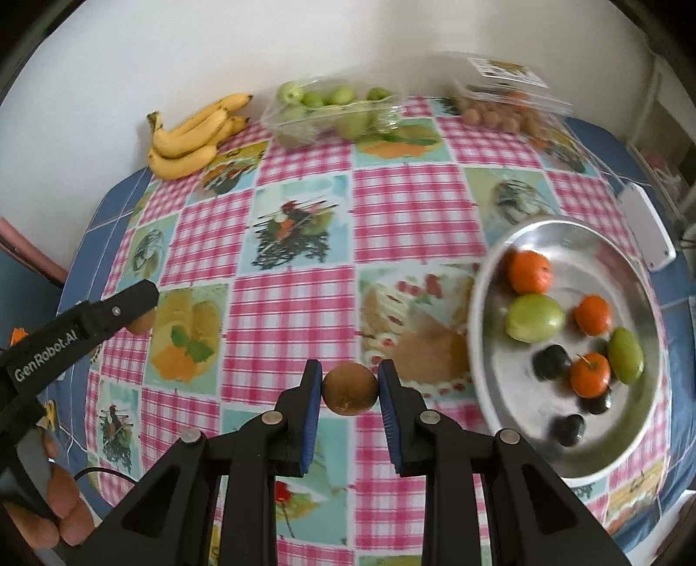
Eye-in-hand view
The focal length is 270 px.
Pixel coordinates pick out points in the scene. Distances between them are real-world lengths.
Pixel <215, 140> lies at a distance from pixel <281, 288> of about 12.1 inches.
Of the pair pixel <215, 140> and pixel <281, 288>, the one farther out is pixel <215, 140>.
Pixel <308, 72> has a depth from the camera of 12.2 inches.
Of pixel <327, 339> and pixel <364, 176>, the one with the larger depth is pixel <364, 176>.
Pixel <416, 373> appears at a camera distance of 7.5 inches.
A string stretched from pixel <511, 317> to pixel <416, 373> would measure 3.3 inches.
